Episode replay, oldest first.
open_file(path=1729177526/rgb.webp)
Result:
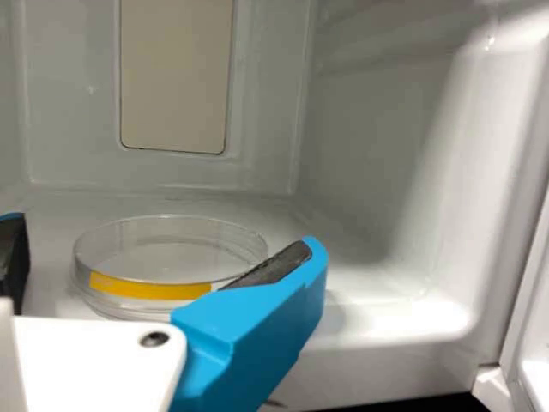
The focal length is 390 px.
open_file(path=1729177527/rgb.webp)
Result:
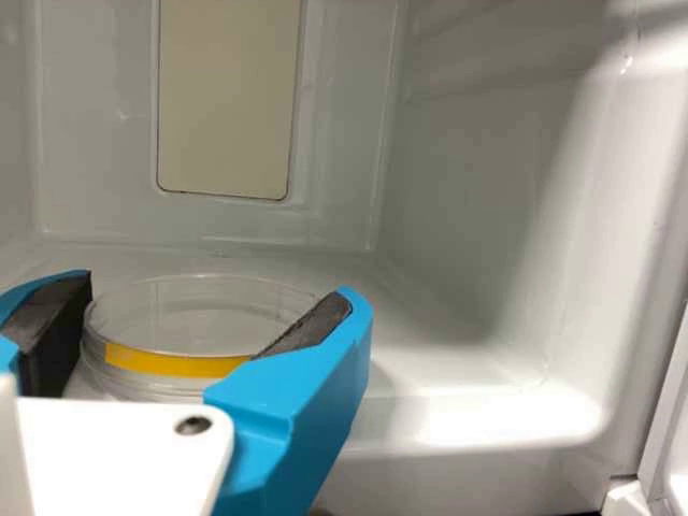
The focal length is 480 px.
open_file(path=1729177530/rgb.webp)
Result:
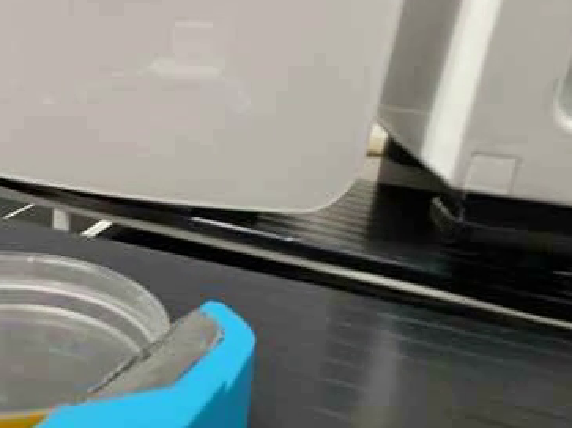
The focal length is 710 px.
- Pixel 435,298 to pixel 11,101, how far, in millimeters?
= 210
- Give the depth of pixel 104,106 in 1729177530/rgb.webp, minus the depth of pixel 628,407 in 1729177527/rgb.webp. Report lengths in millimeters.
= 180
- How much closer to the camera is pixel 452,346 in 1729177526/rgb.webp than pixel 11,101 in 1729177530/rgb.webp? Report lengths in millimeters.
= 176
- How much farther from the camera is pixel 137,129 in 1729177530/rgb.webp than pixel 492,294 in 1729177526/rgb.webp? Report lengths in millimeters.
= 179
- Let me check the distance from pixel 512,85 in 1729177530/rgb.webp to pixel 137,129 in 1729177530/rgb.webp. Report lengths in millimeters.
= 157
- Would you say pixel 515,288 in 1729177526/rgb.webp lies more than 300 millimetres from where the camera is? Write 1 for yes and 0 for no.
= 0
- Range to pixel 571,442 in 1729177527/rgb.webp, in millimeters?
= 136
